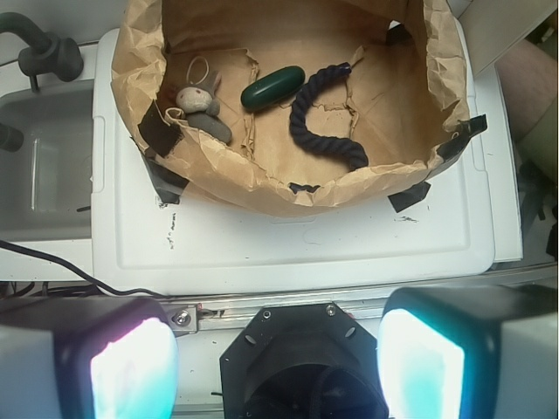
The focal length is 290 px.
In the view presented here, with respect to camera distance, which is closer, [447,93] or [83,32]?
[447,93]

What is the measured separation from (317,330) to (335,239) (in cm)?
8.6

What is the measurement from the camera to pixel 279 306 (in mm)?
271

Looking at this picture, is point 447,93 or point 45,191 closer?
point 447,93

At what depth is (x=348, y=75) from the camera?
29.0 centimetres

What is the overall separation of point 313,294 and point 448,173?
18.4 cm

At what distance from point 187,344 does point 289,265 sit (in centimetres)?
13.5

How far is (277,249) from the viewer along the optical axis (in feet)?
0.926

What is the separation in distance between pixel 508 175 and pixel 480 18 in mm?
165

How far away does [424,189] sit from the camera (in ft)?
0.916

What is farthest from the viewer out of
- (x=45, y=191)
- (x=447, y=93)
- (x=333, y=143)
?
(x=45, y=191)

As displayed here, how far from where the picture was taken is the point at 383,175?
6.39 inches

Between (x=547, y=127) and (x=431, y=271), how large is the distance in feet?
0.778

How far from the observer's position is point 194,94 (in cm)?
25.4

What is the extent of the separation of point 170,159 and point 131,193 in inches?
5.17

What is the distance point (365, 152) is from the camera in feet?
0.941

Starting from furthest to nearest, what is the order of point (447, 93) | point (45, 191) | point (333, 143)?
point (45, 191) > point (333, 143) > point (447, 93)

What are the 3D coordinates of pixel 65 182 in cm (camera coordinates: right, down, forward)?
(-26.7, -4.2, 37.1)

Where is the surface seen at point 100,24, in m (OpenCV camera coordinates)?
(-0.182, -0.209, 0.297)

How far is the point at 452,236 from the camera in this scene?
10.99 inches

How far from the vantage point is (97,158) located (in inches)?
11.47

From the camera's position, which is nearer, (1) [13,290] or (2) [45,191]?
(1) [13,290]

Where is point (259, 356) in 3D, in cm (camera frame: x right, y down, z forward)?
(-0.5, 12.4, 24.7)
